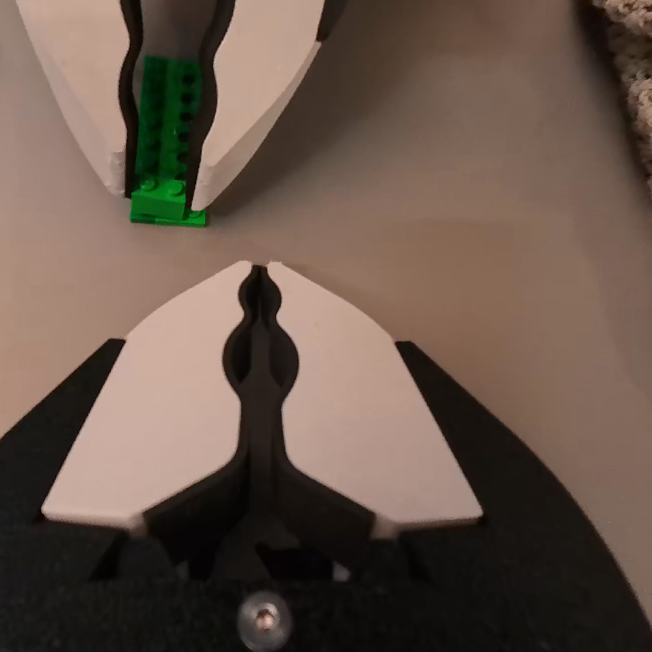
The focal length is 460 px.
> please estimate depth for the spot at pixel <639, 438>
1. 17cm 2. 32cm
1. 17cm
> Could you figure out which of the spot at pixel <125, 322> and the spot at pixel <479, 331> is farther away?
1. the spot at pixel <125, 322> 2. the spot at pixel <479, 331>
2. the spot at pixel <479, 331>
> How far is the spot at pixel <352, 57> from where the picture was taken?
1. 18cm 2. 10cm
1. 18cm
